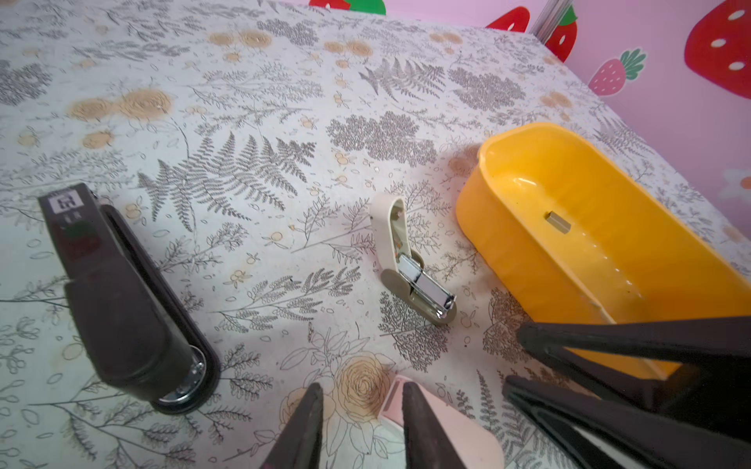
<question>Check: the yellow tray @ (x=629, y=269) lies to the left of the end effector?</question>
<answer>no</answer>
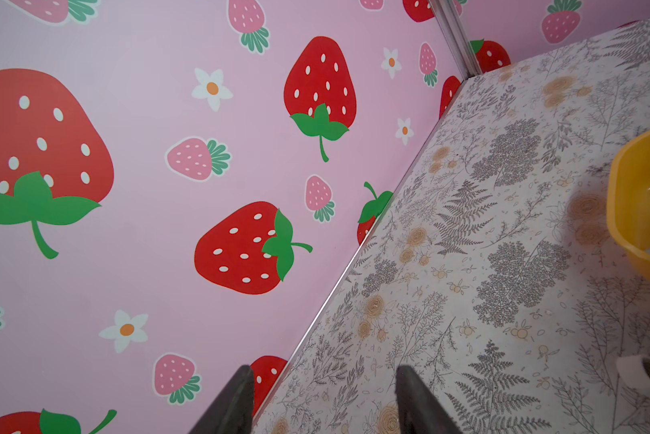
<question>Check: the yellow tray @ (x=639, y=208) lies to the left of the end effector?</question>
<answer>no</answer>
